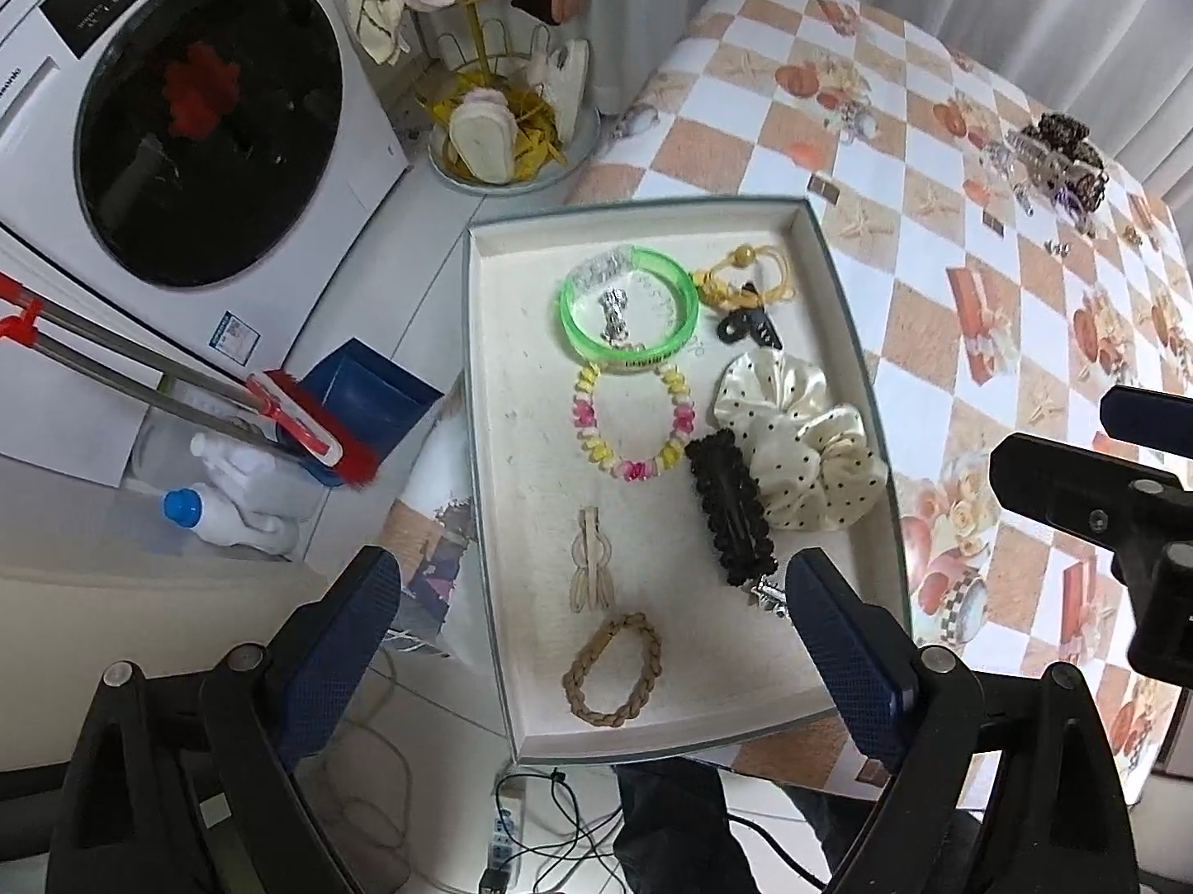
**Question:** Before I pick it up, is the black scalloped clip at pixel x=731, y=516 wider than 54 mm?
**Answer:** No

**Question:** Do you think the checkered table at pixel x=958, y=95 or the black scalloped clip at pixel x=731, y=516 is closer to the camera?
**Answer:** The closer one is the black scalloped clip.

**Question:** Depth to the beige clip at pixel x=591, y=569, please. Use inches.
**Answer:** Its depth is about 9.9 in.

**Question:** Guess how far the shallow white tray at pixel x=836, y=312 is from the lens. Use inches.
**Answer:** Roughly 10.5 in.

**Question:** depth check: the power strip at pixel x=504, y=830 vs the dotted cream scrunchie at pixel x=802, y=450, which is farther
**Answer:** The power strip is deeper.

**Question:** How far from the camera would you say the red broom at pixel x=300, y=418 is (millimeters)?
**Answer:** It's roughly 685 mm from the lens.

